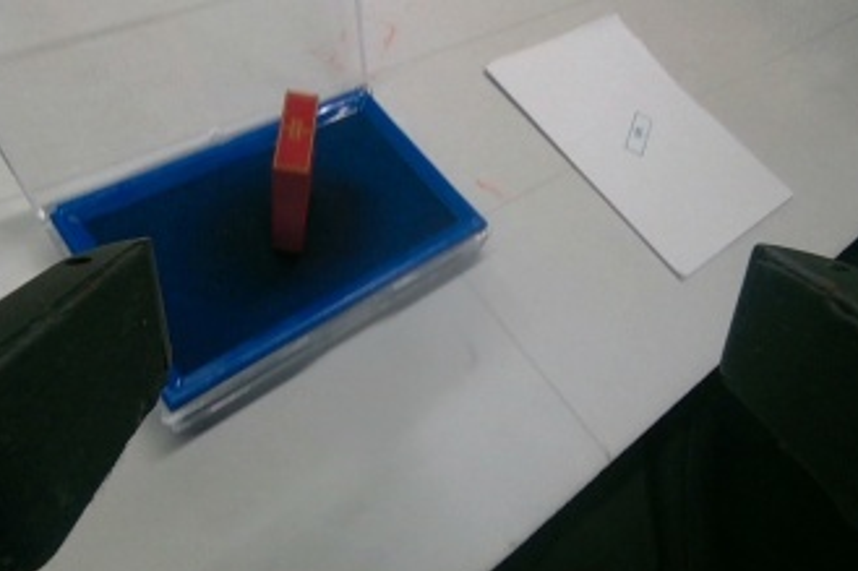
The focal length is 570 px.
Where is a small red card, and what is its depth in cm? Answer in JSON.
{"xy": [293, 162], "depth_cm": 16.7}
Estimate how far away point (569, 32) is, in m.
0.318
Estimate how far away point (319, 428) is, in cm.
18.7
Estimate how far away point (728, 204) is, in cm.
28.0
